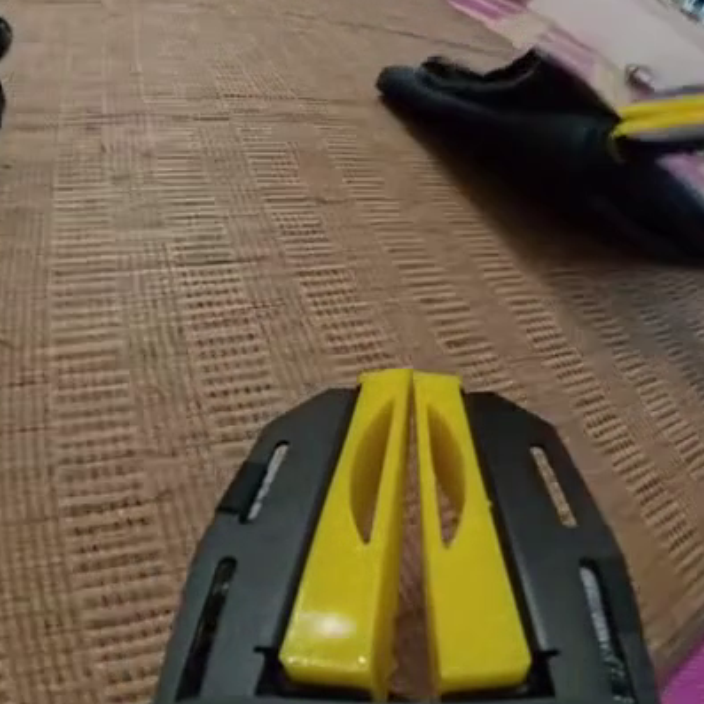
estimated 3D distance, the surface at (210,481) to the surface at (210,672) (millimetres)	143
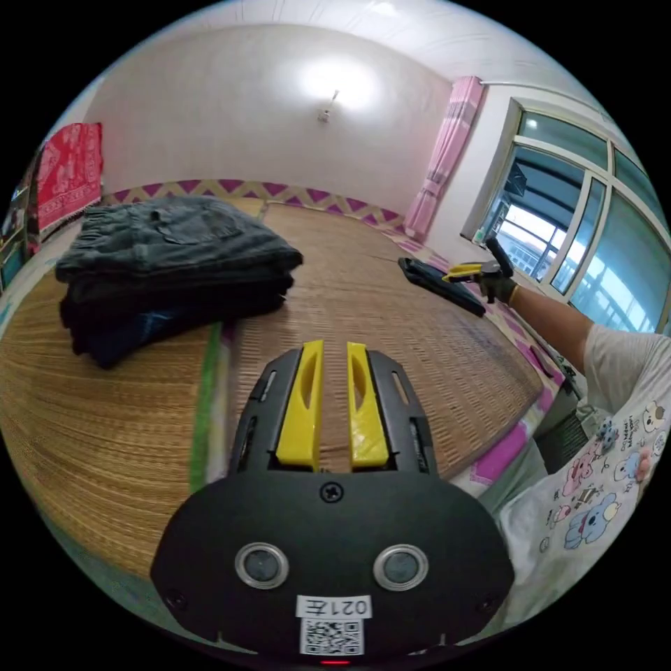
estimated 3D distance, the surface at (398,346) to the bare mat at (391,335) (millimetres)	32
